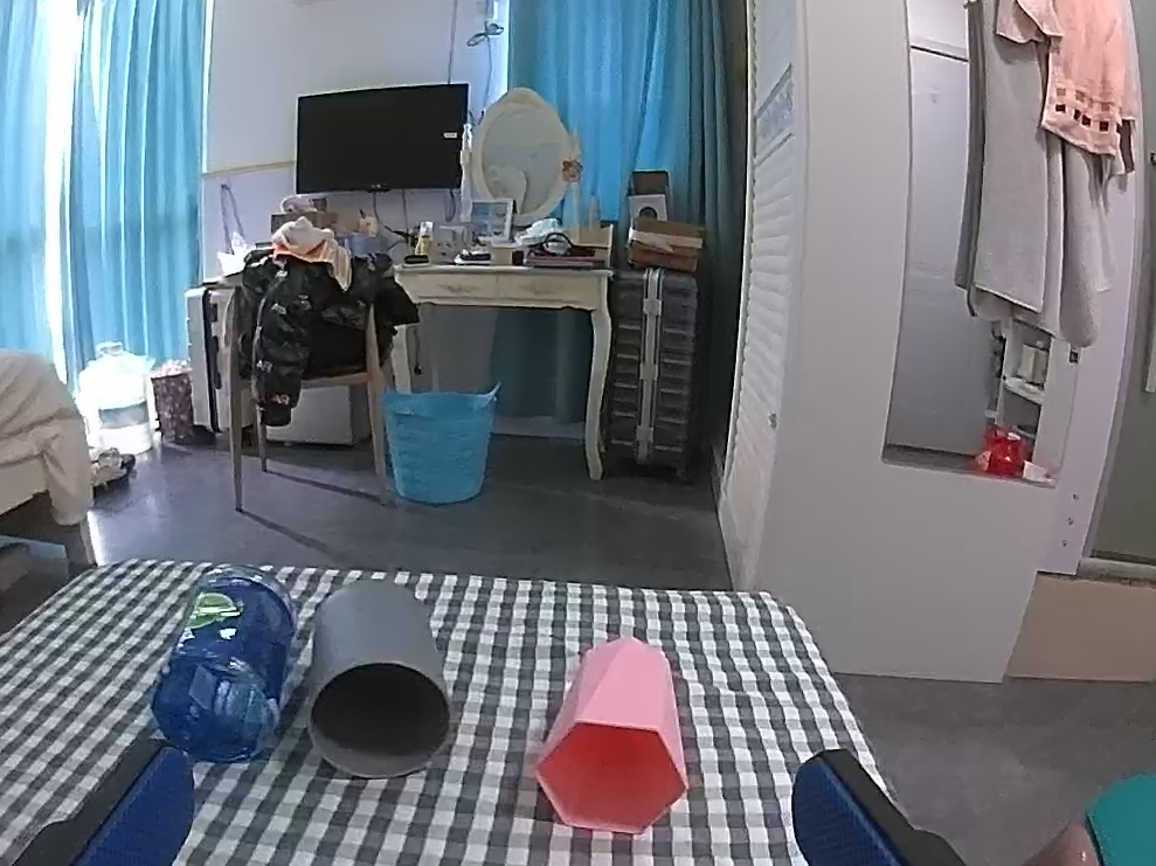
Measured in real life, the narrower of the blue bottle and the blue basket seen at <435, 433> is the blue bottle.
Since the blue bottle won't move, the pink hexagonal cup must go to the left in the image to meet it.
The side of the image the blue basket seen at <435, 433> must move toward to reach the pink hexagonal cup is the right.
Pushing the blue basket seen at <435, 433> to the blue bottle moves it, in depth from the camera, closer
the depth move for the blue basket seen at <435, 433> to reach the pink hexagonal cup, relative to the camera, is closer
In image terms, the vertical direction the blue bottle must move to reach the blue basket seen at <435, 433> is up.
